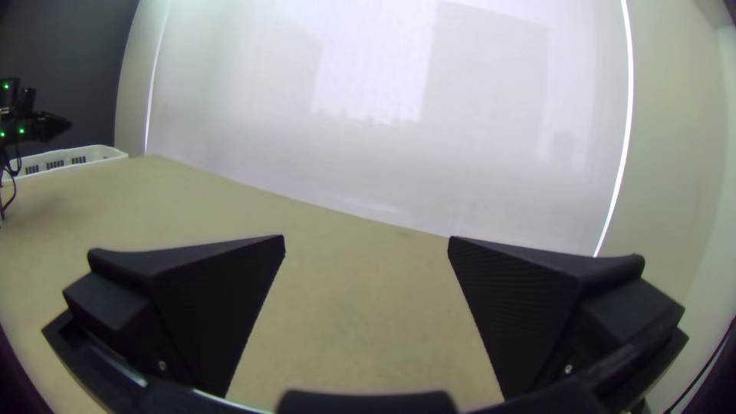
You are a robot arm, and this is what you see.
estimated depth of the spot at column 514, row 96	558 millimeters
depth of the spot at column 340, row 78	662 millimeters
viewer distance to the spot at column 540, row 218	576 millimeters
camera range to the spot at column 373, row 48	629 millimeters
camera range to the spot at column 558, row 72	513 millimeters
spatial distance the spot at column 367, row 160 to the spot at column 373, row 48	295 millimeters
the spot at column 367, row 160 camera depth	671 millimeters
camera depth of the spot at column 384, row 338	240 millimeters
